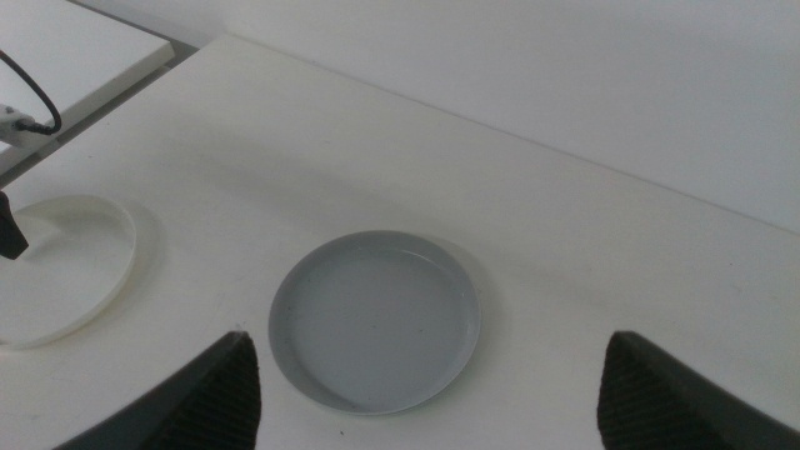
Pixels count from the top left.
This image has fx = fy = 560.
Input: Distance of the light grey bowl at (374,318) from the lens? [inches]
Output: 20.3in
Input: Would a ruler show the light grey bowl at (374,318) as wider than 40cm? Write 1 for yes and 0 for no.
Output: 0
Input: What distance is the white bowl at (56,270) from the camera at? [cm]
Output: 57.9cm
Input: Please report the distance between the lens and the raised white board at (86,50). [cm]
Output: 83.1cm
